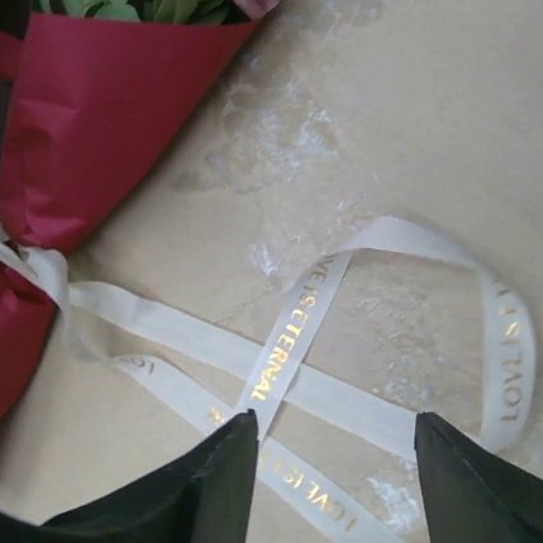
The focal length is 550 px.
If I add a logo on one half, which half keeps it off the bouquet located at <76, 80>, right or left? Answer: right
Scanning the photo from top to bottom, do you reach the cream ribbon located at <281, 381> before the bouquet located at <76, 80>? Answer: no
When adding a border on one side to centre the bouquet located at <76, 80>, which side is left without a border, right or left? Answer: right
